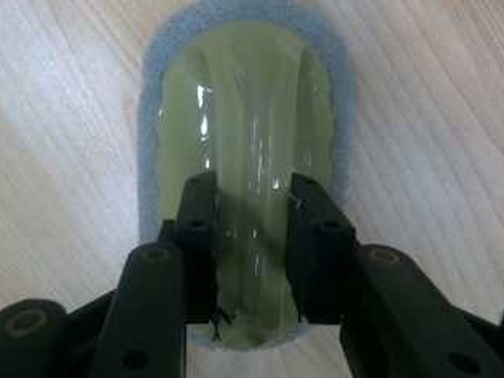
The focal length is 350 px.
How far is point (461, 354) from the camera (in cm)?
4.8
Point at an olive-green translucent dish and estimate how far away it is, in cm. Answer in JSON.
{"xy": [244, 118], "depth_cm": 9.0}
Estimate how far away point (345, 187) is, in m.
0.153
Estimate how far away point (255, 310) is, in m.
0.093
